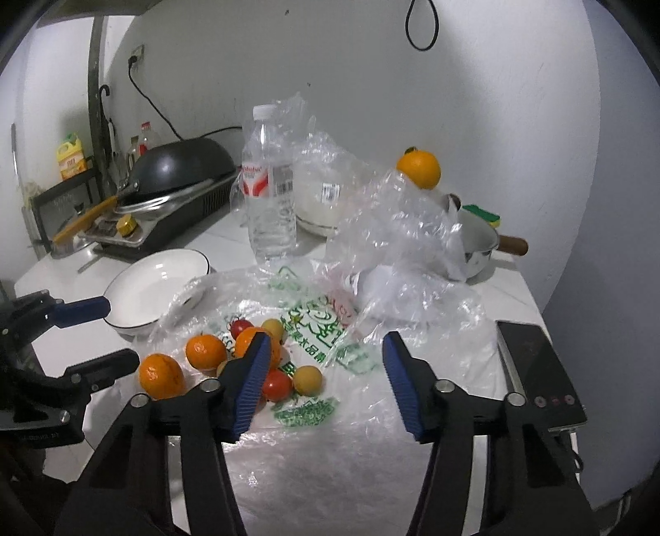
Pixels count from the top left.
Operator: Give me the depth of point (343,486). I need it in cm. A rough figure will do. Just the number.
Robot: 12
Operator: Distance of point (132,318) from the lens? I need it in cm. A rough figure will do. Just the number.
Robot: 26
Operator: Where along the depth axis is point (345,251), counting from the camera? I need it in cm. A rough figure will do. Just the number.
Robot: 28
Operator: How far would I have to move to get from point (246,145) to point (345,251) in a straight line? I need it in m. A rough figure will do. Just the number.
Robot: 0.19
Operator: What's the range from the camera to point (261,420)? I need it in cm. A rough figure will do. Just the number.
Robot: 18
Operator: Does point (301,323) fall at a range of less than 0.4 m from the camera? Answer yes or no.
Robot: Yes.
